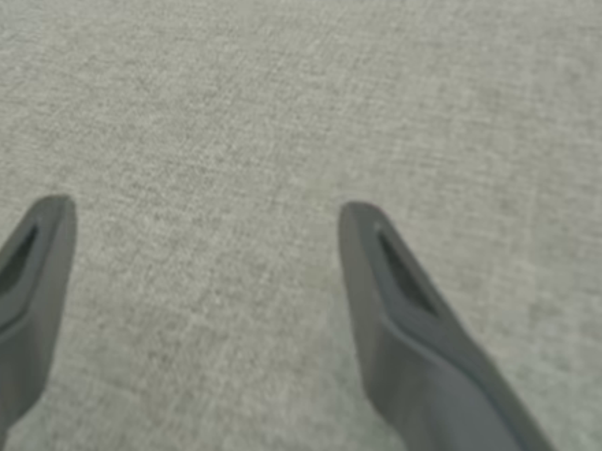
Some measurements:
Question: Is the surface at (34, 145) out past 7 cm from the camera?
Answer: yes

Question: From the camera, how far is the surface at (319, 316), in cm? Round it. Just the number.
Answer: 11

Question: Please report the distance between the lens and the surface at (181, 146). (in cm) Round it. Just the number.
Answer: 15

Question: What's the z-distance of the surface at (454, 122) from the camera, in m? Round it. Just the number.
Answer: 0.15

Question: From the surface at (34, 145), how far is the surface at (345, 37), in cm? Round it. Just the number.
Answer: 9

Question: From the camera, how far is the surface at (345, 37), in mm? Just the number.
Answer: 182

